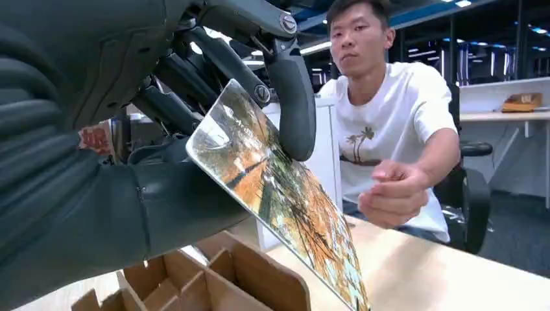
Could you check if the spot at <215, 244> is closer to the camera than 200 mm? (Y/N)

N

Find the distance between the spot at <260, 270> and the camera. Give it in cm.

Depth: 20.9 cm.

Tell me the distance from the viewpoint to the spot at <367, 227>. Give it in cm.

Maybe 53.0 cm.

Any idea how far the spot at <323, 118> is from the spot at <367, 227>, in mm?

I'd say 225 mm.

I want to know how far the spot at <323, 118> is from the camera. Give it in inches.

Roughly 21.0 in from the viewpoint.

